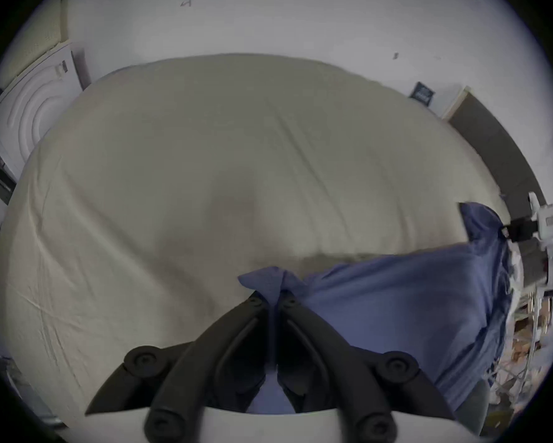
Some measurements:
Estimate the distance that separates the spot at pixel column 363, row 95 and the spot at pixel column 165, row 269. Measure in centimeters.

I get 61.6 centimeters.

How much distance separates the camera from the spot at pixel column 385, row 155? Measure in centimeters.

About 25.8 centimeters.

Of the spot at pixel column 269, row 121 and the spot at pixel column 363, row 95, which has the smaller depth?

The spot at pixel column 269, row 121 sits closer.

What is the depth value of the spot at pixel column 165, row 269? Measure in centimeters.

Close to 13.4 centimeters.

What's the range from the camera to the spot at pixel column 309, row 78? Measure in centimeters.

That's 38.7 centimeters.

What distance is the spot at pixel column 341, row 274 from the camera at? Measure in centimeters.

Estimated at 15.7 centimeters.

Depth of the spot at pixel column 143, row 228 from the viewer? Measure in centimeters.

The depth is 14.4 centimeters.

